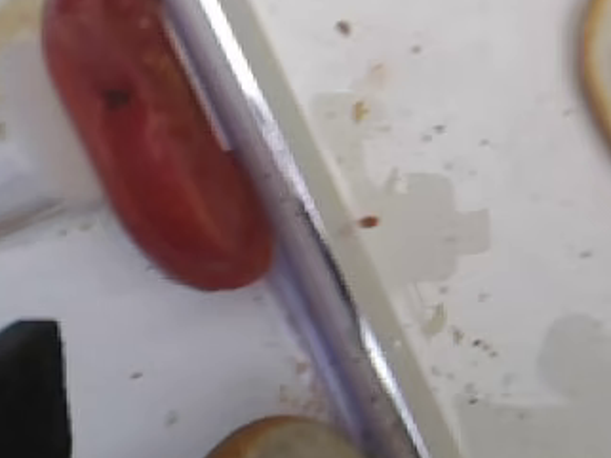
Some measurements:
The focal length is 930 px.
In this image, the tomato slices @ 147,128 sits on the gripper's left.
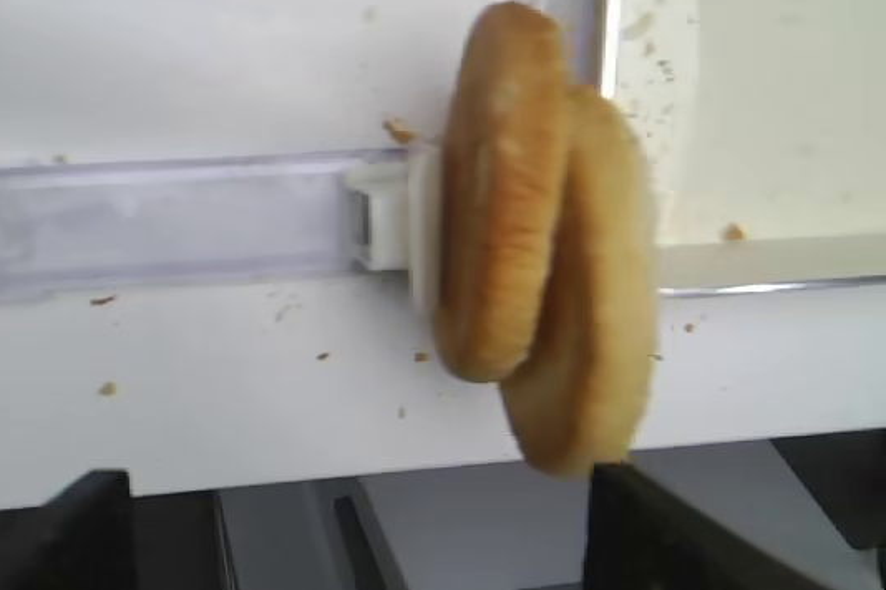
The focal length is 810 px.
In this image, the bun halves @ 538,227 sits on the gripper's right.
